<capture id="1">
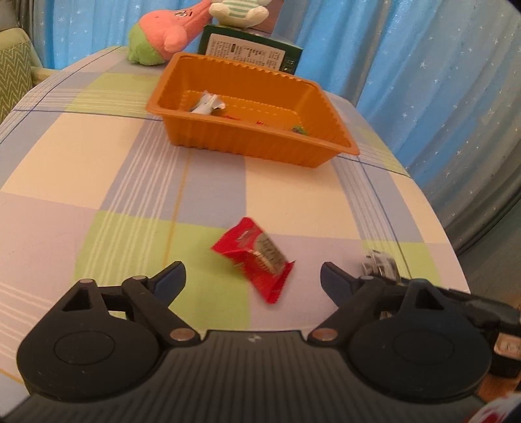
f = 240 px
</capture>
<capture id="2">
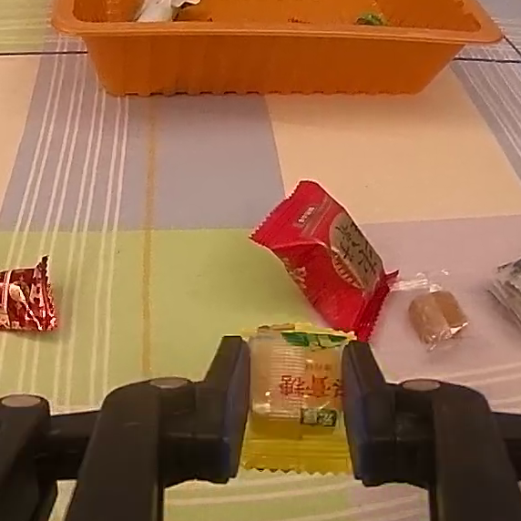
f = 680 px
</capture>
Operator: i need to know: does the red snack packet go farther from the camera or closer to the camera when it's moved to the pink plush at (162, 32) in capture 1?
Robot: Farther
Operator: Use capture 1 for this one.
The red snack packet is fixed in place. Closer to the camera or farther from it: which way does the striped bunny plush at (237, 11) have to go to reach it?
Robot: Closer
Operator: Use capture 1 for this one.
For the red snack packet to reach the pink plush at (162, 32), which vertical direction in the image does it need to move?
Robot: Up
